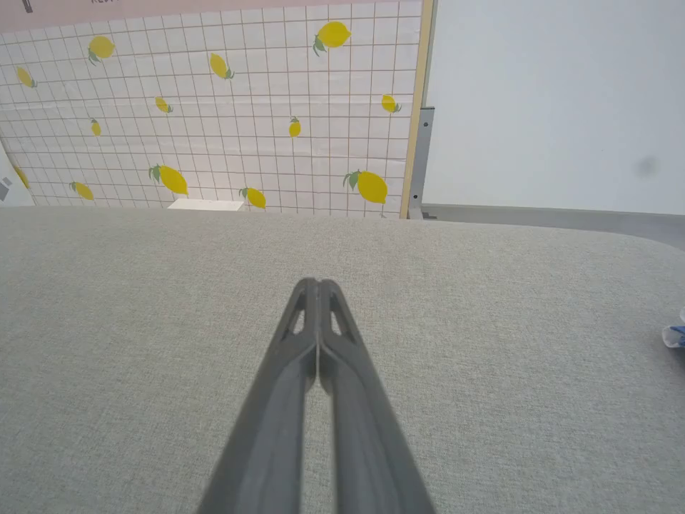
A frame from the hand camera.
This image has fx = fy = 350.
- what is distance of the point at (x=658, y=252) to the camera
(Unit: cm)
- 42.6 centimeters.
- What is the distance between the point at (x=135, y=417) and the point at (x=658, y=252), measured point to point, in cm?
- 54.7 centimeters.
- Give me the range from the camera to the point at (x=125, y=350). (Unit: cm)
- 26.8 centimeters.
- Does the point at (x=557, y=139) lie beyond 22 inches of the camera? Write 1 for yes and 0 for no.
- 1
